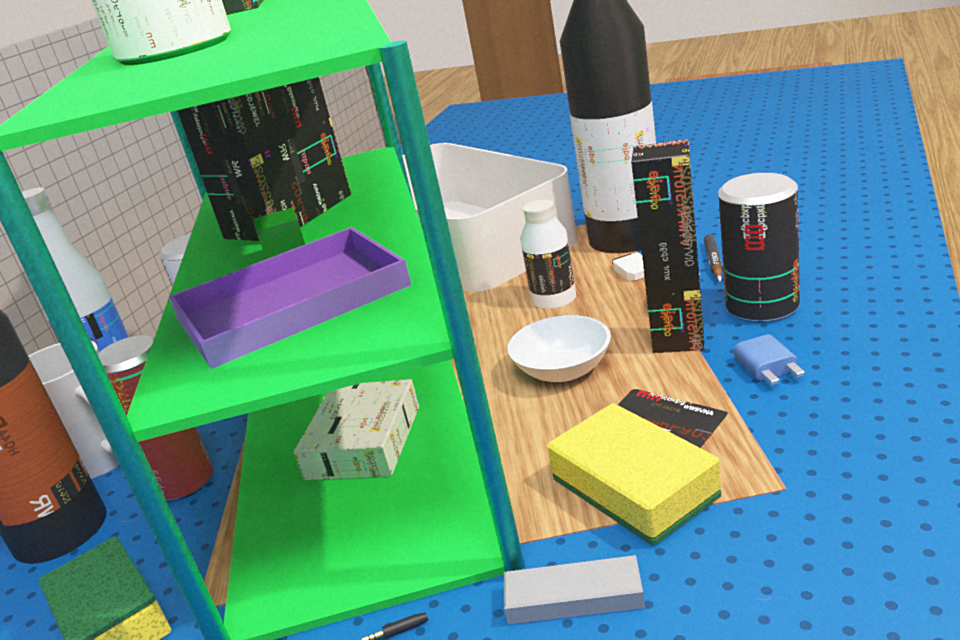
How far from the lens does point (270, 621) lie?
0.559 metres

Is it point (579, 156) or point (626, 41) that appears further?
point (579, 156)

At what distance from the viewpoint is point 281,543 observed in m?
0.626

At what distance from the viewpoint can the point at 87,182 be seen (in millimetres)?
1111

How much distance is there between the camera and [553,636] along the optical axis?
515mm

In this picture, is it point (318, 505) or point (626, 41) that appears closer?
point (318, 505)

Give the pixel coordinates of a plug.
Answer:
[399,626]

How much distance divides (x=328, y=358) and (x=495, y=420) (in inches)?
9.86

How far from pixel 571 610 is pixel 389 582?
126 millimetres

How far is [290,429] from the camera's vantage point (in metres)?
0.759

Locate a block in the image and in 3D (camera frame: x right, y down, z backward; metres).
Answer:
[278, 232], at (-0.150, -0.065, -0.636)

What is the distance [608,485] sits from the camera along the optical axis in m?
0.574

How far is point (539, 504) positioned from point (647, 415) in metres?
0.127

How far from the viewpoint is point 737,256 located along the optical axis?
755 millimetres

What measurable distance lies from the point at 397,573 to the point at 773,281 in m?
0.415

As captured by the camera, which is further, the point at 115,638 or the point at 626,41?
the point at 626,41

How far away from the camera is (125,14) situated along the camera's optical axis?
50.0cm

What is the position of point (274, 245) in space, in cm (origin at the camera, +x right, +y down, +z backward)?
(-15.3, -5.6, -63.9)

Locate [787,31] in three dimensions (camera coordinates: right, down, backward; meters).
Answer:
(1.645, -1.543, -4.580)
